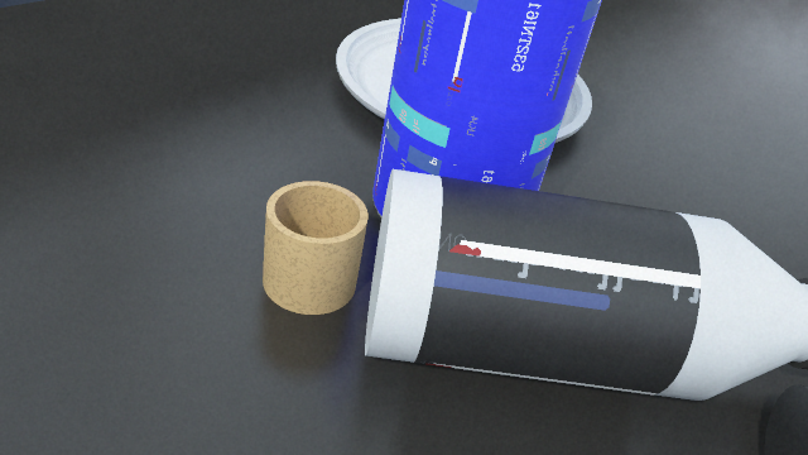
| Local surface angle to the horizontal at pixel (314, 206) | 90 deg |
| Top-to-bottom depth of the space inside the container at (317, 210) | 0.03 m |
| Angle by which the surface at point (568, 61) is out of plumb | 1 deg |
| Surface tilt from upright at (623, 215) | 82 deg |
